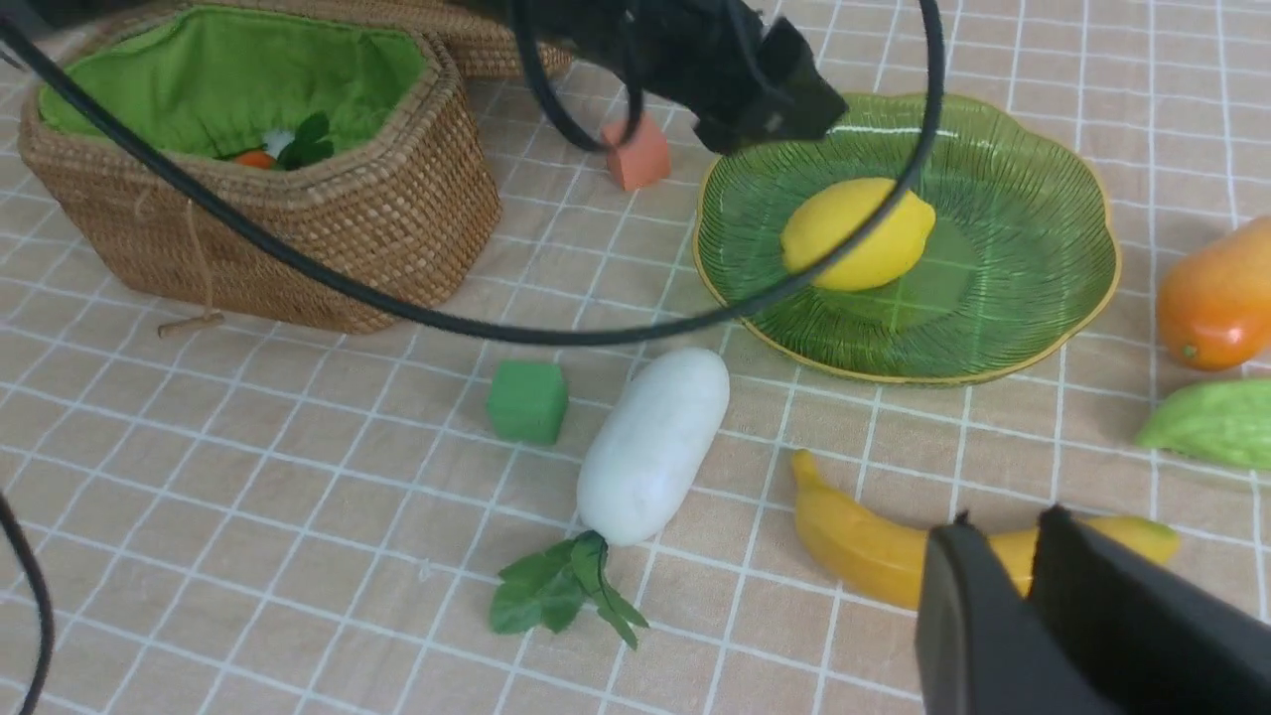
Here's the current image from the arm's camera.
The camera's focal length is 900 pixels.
> To find the banana in a copy of this photo flipped top-to-bottom, should you look on the right or left?
Right.
> Splitting the image with a vertical line between the green cube at pixel (527,403) and the banana, is the green cube at pixel (527,403) in the left or right part?
Left.
> Which of the banana or the green cube at pixel (527,403) sits with a smaller gap to the image's upper border?
The green cube.
